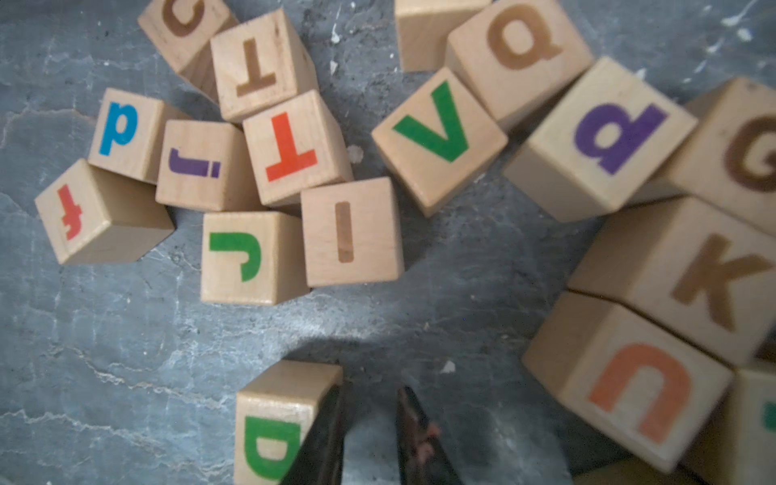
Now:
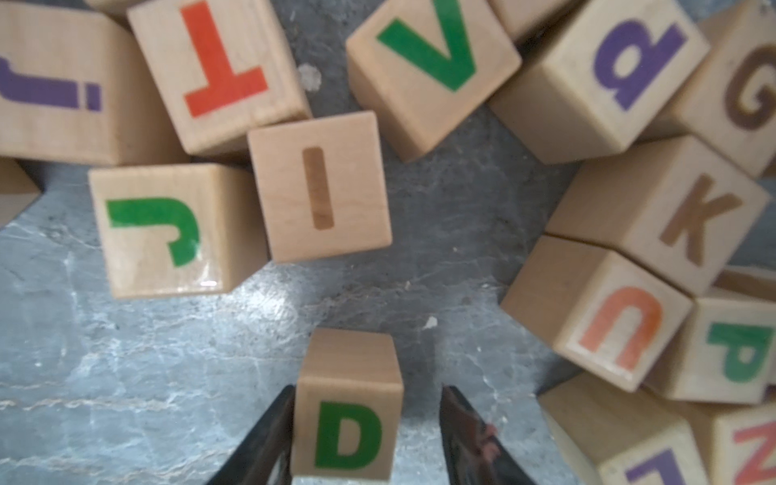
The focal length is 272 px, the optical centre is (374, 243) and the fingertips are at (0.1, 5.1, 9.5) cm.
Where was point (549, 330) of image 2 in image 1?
[557, 383]
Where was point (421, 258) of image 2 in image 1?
[439, 302]
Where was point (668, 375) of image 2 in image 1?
[718, 462]
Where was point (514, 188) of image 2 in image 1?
[530, 243]
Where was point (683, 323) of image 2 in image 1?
[724, 397]
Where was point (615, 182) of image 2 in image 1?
[626, 240]
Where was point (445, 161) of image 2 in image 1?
[462, 217]
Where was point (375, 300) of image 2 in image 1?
[395, 337]
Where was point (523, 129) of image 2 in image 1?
[532, 191]
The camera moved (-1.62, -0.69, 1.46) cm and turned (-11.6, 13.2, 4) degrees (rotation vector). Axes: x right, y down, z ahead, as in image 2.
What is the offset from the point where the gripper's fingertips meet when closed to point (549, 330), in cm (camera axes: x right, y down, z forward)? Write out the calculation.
Same point in image 1: (557, 383)
Lens distortion: small
Without the rotation = (557, 383) rotated by (11.6, -13.2, -4) degrees = (474, 299)
Shift in x = 474 - 549 = -75 px
Pixels from centre = 474 - 374 = 100 px
Depth = (focal length × move right - pixels from centre × move ahead) / shift = (272 × (-1.62) - 100 × 1.46) / (-75) = (-440.64 - 146) / (-75) = -586.64 / (-75) = 7.8 cm
Right of the camera = (x - centre x) × depth / focal length = (549 - 374) × 7.8 / 272 = 5.0 cm
Down from the camera = (y - centre y) × depth / focal length = (330 - 243) × 7.8 / 272 = 2.5 cm
From the fingertips = (right, down, depth) - fingertips = (5.0, 2.5, 7.8) - (0.1, 5.1, 9.5) = (4.9, -2.6, -1.7) cm
Would closing now pinch that exact spot? no
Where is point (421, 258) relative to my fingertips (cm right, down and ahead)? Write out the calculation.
Same point in image 1: (439, 302)
Lens distortion: small
Without the rotation = (439, 302) rotated by (11.6, -13.2, -4) degrees = (376, 243)
Shift in x = 376 - 421 = -45 px
Pixels from centre = 376 - 374 = 2 px
Depth = (focal length × move right - pixels from centre × move ahead) / shift = (272 × (-1.62) - 2 × 1.46) / (-45) = (-440.64 - 2.92) / (-45) = -443.56 / (-45) = 9.9 cm
Right of the camera = (x - centre x) × depth / focal length = (421 - 374) × 9.9 / 272 = 1.7 cm
Down from the camera = (y - centre y) × depth / focal length = (258 - 243) × 9.9 / 272 = 0.5 cm
From the fingertips = (right, down, depth) - fingertips = (1.7, 0.5, 9.9) - (0.1, 5.1, 9.5) = (1.6, -4.6, 0.4) cm
Would closing now pinch that exact spot? no
